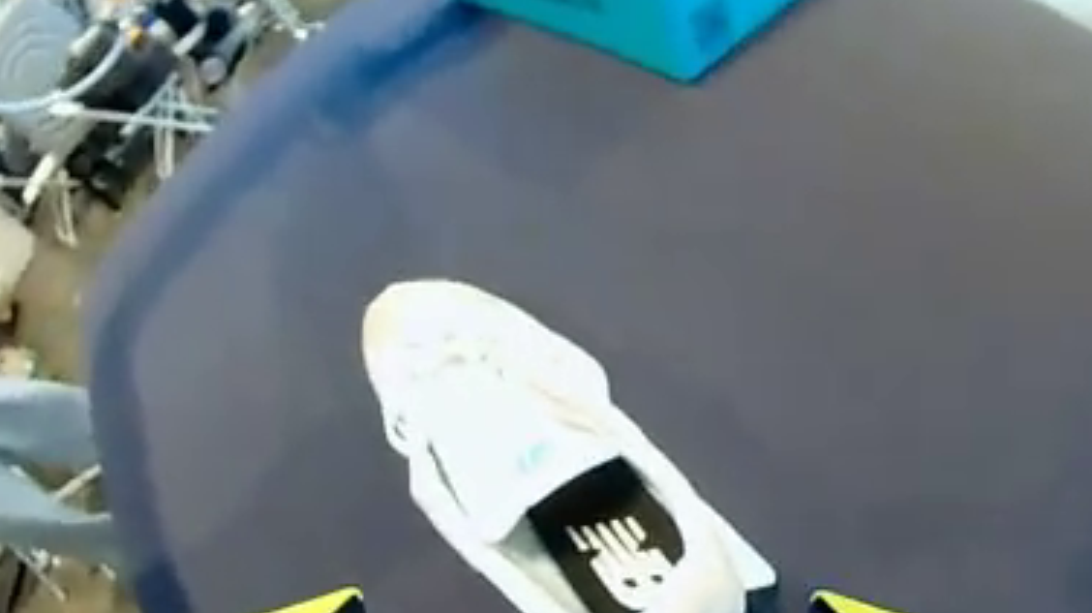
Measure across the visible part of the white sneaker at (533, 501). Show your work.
True size ≈ 9.0 cm
Edge pixels: (466, 559), (628, 422)
Apparent size = √((628 − 466)² + (559 − 422)²) = 212 px
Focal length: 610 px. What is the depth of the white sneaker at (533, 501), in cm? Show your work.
Distance = focal length × true size / apparent size = 610 × 9.0 / 212 = 25.9 cm
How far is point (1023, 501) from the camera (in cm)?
26.1
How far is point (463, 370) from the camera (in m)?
0.279
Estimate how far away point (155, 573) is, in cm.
40.9
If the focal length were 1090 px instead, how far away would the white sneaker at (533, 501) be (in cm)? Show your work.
Distance = focal length × true size / apparent size = 1090 × 9.0 / 212 = 46.3 cm
